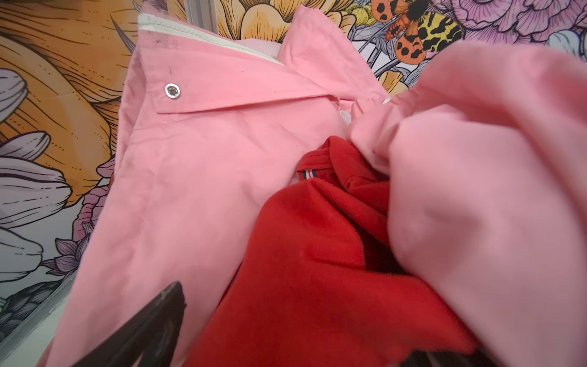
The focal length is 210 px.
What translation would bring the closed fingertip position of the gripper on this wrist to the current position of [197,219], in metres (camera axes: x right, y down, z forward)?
(-0.059, -0.024, 0.045)

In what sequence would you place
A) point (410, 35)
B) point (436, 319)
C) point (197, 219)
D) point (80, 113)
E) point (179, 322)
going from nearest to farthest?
point (436, 319) < point (179, 322) < point (197, 219) < point (80, 113) < point (410, 35)

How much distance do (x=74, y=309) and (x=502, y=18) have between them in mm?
536

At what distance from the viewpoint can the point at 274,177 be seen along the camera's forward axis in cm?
17.8

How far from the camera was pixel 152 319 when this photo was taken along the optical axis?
0.073 meters

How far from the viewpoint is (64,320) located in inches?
3.43

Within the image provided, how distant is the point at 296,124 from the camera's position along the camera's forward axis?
0.203 meters

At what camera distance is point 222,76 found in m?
0.181

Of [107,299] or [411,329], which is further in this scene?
[107,299]

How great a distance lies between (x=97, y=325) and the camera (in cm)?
9.2

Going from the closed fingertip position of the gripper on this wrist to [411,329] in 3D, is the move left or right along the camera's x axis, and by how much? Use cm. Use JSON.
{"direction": "right", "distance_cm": 3.8}

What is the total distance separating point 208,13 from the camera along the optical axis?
375mm

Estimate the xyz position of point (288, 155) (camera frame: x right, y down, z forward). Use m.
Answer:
(0.001, -0.018, 0.189)

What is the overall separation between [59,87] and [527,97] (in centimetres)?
34.6

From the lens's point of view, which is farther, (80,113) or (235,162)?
(80,113)

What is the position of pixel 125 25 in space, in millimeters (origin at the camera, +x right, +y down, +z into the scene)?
(-206, -182, 264)

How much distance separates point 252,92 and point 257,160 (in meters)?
0.060

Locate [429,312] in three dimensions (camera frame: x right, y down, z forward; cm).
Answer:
(4.3, 3.8, 6.2)

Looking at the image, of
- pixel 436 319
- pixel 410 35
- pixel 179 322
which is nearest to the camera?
pixel 436 319

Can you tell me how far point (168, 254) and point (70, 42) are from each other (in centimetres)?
24.9

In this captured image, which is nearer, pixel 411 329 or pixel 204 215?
pixel 411 329

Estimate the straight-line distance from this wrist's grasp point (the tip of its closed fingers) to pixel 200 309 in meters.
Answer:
0.056

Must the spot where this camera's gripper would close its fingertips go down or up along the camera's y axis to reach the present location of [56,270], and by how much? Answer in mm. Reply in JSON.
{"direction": "down", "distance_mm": 50}

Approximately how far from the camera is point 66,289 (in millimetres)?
247

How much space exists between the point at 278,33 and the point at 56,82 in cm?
32.1

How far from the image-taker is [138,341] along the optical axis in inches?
2.62

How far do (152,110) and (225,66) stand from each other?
6.9 cm
